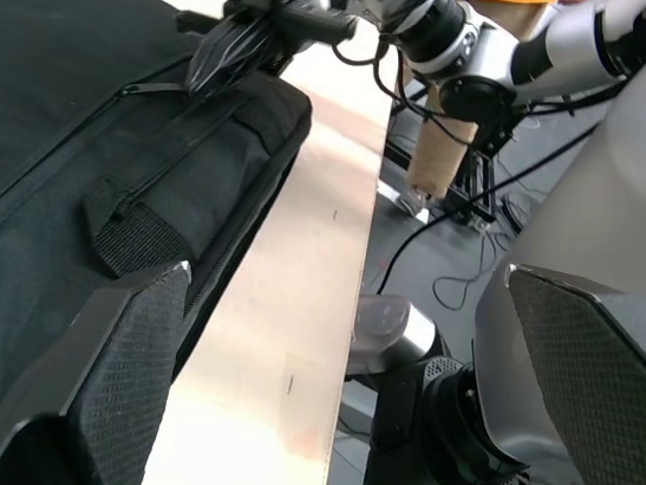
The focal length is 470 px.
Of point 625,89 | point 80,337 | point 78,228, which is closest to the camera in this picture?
point 80,337

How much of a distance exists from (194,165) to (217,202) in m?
0.030

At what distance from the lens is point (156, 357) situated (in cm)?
8.1

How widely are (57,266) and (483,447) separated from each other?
32.3 centimetres

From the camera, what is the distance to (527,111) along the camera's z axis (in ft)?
1.457

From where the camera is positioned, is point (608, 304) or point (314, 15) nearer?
point (608, 304)

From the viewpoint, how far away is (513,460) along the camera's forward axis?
359 millimetres

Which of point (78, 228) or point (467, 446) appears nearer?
point (78, 228)

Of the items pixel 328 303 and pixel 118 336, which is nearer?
pixel 118 336

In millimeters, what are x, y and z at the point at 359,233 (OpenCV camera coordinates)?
(26, -7, 340)

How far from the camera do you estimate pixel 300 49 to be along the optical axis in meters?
0.312

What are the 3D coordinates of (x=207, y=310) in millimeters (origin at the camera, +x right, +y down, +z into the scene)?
(-62, 36, 249)

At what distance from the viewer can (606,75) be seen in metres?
0.364

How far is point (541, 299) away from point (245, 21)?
254mm

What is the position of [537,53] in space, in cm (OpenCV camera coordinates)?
(18.3, -16.1, 39.7)

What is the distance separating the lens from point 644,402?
6.6cm

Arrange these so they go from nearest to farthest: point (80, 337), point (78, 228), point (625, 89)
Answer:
point (80, 337), point (78, 228), point (625, 89)

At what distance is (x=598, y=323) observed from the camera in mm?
75

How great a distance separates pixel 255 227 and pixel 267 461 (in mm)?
145

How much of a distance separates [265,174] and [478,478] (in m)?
0.285

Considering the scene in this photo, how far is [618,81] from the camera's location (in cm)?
36.1

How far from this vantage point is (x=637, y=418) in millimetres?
67

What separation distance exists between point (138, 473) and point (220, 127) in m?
0.260
